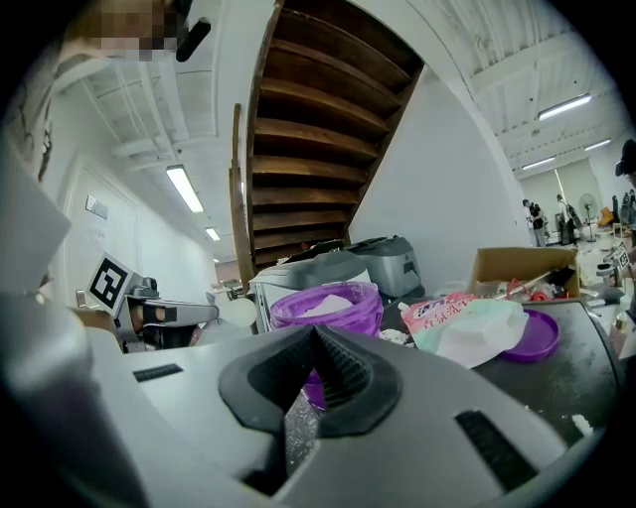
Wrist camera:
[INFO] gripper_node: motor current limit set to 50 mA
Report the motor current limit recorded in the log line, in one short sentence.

The motor current limit is set to 50 mA.

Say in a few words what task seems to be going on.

Handling a purple container with a gripper

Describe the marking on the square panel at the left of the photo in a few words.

A black-and-white square fiducial marker

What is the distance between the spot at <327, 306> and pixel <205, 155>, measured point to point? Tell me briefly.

It's about 222.4 cm.

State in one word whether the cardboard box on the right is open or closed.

Open

